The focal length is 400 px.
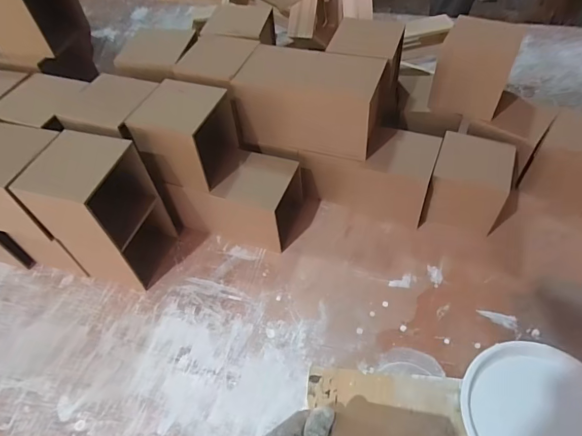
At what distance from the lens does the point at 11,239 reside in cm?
62.1

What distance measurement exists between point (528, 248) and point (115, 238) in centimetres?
62.3

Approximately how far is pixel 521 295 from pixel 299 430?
0.401 metres

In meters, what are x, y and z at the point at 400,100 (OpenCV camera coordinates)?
(0.200, -0.214, 0.719)

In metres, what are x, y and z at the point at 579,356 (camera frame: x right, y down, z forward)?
(0.386, 0.185, 0.525)

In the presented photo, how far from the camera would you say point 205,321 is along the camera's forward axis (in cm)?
59.5

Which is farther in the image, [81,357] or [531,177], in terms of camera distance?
[531,177]

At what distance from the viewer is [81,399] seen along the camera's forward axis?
53.8 centimetres

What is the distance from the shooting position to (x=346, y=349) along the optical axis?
21.82 inches

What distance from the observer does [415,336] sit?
560 millimetres

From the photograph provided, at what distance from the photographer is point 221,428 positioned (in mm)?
503

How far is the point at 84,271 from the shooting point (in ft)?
2.128

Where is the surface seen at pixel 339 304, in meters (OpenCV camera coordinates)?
(0.073, 0.131, 0.596)

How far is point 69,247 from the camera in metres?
0.601

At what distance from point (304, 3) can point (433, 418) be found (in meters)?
0.846

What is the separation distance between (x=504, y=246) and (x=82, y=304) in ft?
2.228

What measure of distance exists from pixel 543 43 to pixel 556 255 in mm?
634

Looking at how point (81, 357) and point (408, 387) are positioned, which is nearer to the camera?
point (408, 387)

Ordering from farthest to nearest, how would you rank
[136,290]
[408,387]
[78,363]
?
[136,290], [78,363], [408,387]

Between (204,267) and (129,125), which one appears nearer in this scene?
(129,125)

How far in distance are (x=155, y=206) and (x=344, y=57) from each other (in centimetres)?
37.2

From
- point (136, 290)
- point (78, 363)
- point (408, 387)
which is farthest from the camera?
point (136, 290)

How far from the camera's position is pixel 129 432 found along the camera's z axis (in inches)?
20.01
